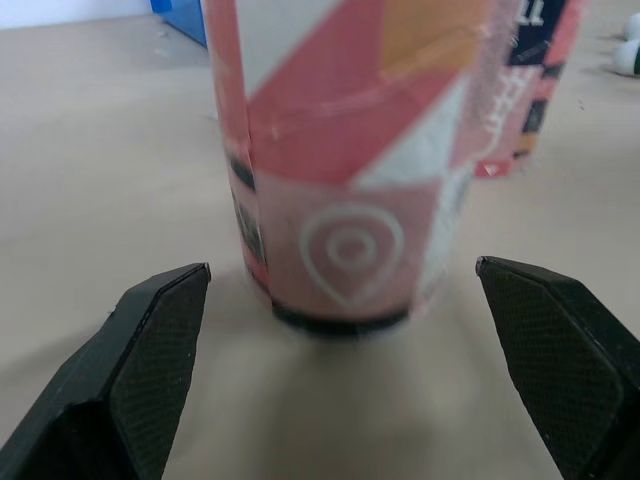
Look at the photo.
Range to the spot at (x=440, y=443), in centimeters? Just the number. 9.4
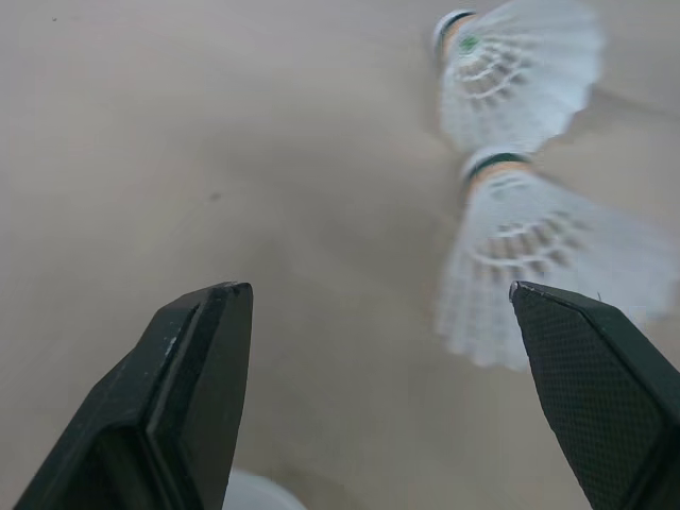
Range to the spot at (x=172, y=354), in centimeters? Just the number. 6.4
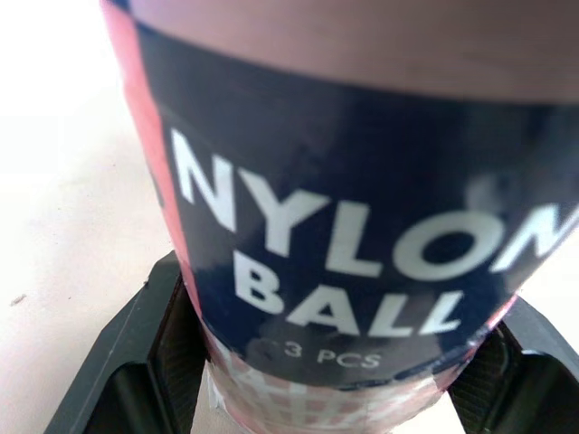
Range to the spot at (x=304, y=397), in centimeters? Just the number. 6.0
